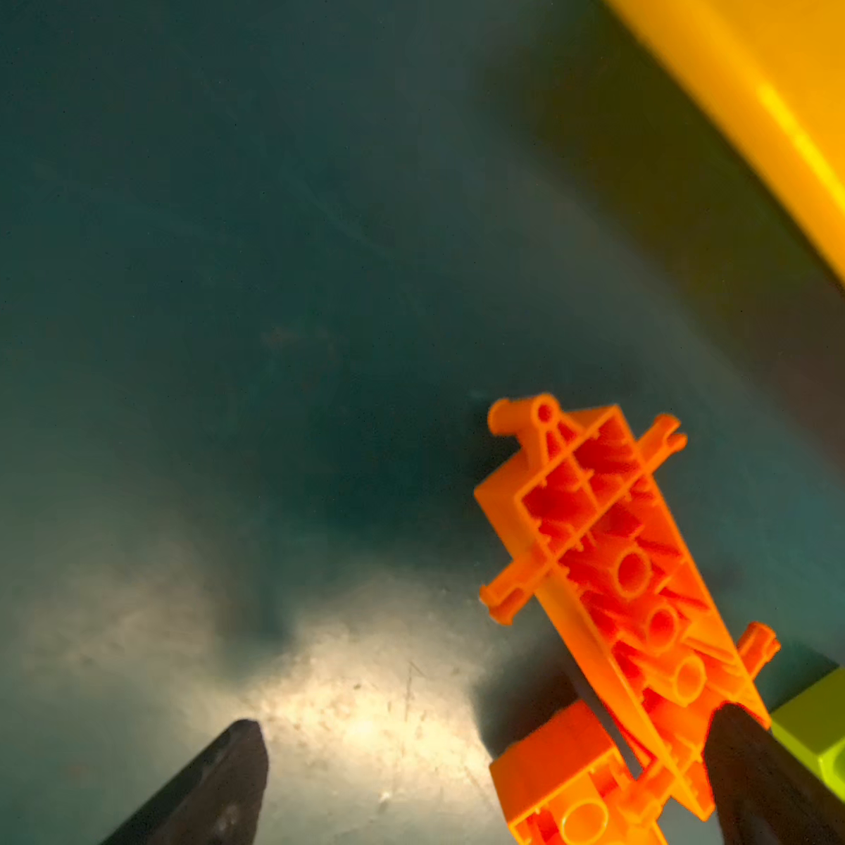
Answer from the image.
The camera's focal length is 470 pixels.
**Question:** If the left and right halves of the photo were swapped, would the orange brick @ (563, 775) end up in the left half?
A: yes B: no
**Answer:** A

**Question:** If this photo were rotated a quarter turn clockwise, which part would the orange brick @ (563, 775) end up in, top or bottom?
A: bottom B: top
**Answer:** A

